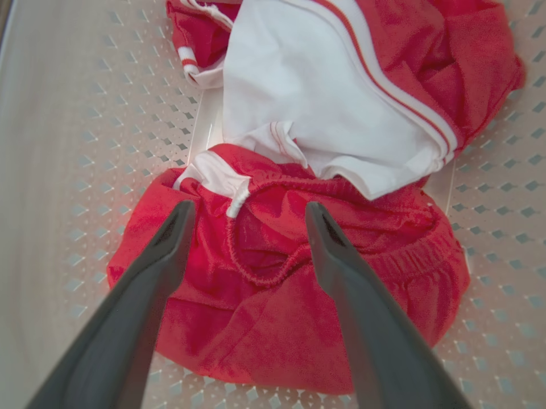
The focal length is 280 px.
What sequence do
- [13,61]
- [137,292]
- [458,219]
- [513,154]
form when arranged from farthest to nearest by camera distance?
1. [458,219]
2. [513,154]
3. [13,61]
4. [137,292]

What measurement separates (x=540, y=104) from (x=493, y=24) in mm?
48

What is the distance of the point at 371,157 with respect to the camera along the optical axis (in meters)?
0.155

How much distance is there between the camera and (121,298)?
0.208 feet

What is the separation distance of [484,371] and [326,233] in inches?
4.97

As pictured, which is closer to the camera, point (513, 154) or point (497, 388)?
point (497, 388)

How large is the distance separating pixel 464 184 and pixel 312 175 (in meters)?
0.099

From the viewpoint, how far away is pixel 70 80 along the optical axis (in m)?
0.110

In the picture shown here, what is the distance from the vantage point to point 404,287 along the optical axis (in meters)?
0.155

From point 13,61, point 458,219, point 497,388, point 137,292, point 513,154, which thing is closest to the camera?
point 137,292

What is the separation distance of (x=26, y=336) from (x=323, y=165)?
163mm

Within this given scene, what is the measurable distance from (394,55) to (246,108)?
3.34 inches

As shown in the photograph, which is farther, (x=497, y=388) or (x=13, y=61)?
(x=497, y=388)

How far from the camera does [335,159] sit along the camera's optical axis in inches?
6.34

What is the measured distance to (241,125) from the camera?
0.181 m

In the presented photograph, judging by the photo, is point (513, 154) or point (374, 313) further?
point (513, 154)

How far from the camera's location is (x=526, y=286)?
138mm

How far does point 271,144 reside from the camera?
0.174 m

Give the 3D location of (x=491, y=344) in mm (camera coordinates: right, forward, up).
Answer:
(108, 147, -70)

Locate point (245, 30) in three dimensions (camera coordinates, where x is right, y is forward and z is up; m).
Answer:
(-0.015, 0.151, 0.098)

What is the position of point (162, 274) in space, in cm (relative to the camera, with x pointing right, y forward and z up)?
(-3.0, 7.3, -1.9)

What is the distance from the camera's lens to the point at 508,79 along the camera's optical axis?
0.482ft

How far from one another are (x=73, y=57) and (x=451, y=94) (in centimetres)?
18.7
